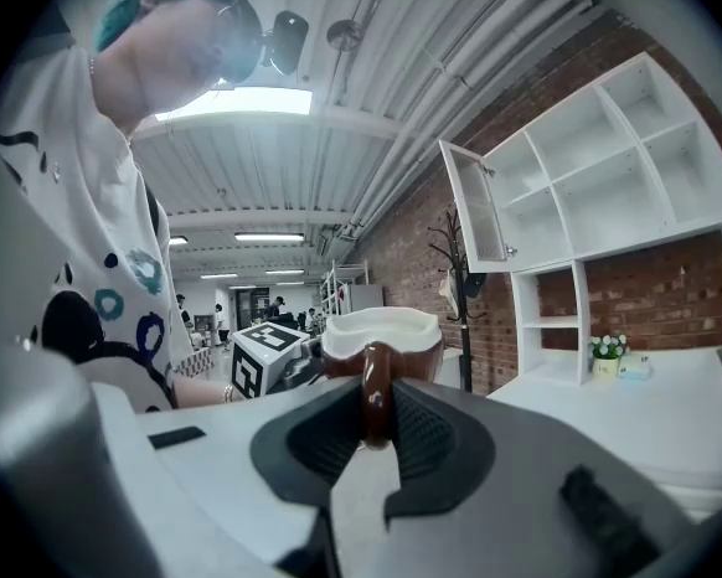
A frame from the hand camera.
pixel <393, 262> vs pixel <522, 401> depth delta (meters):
2.0
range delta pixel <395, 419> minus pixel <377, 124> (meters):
-1.2
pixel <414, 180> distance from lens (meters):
1.9
